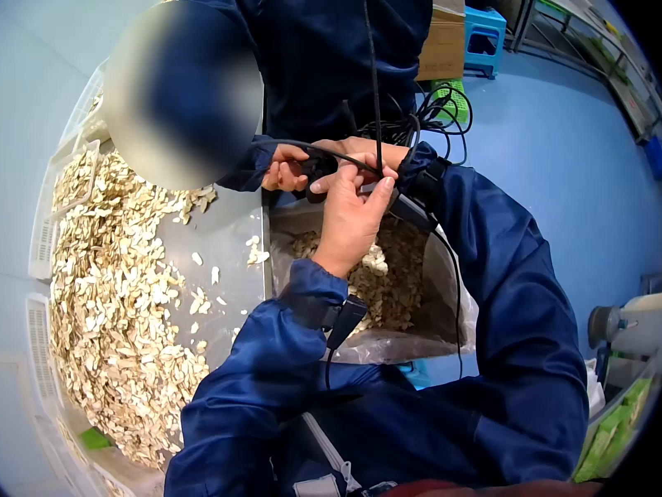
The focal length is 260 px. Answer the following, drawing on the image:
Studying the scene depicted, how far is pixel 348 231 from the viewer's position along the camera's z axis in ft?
0.88

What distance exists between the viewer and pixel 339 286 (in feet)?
0.89

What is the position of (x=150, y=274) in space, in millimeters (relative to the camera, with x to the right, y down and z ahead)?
(-437, 69, 507)

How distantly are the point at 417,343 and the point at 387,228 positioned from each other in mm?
460

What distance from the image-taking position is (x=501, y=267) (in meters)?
0.24

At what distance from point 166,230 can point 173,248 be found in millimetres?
56

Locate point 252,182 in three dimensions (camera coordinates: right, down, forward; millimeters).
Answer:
(-135, -116, 421)

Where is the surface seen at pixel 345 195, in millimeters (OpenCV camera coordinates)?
(16, -58, 274)

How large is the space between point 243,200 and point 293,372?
0.38 m

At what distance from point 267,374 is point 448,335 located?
45.7 centimetres

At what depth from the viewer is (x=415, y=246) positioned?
899 millimetres

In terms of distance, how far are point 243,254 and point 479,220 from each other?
0.42 metres

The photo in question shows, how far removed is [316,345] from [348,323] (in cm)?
4.9

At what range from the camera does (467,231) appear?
10.54 inches

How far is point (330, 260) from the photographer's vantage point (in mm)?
275

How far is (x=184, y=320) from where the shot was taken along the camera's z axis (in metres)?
0.48

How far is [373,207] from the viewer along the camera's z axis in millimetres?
280

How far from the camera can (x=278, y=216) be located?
67.6cm
